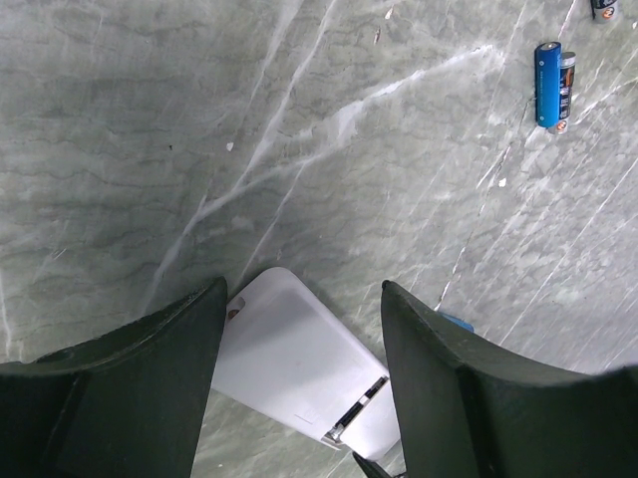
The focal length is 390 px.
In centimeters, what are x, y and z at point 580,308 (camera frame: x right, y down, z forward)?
(26.8, 6.8, 39.4)

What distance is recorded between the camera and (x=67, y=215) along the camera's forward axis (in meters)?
0.114

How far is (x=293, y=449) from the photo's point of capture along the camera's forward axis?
23.0cm

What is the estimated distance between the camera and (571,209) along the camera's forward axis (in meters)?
0.286

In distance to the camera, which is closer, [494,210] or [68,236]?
[68,236]

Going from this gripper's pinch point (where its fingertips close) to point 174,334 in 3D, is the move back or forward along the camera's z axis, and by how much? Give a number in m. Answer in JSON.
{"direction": "back", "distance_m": 0.052}

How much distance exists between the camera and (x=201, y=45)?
0.370ft

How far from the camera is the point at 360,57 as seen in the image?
14.1cm

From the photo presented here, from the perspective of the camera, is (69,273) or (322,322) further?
(322,322)

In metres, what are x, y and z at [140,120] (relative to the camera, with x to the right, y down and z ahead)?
(-0.052, -0.035, 0.113)

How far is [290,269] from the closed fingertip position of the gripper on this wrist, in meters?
0.020

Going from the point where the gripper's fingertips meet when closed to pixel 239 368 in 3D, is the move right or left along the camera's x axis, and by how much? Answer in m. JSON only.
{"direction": "left", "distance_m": 0.025}

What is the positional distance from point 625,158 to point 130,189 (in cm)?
34.8

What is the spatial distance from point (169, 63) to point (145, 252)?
0.198ft

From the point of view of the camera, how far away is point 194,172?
128mm

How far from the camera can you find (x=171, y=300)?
144mm

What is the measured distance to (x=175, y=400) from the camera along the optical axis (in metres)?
0.098

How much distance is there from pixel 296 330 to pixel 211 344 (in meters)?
0.041

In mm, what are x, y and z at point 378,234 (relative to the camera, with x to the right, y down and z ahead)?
(29, -3, 187)

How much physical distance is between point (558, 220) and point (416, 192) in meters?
0.159

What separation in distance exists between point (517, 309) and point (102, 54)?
0.321 meters

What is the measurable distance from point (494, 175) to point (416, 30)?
4.01 inches

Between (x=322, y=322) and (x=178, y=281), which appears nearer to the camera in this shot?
(x=178, y=281)

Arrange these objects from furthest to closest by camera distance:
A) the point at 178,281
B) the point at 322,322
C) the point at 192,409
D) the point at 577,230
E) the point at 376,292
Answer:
the point at 577,230, the point at 376,292, the point at 322,322, the point at 178,281, the point at 192,409

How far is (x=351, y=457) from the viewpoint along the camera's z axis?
0.893 ft

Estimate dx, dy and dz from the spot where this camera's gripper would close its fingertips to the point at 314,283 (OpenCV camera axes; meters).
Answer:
(0.004, 0.001, 0.030)

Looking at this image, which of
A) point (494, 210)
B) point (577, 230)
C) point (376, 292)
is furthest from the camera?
point (577, 230)
